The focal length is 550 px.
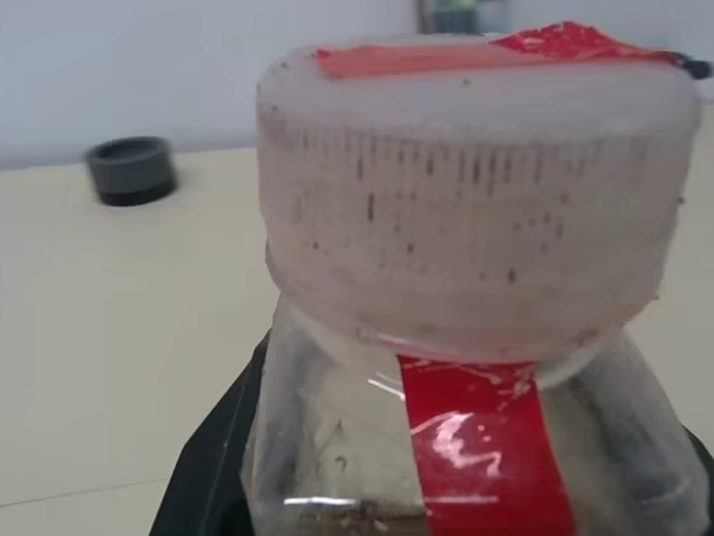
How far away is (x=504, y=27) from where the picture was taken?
45.6 cm

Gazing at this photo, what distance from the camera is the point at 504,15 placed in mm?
456

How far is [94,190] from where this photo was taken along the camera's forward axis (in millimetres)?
451

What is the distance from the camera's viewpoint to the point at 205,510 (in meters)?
0.061

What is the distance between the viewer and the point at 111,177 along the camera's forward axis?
16.28 inches

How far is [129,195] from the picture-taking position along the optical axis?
41.9cm

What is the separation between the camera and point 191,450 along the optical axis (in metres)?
0.068
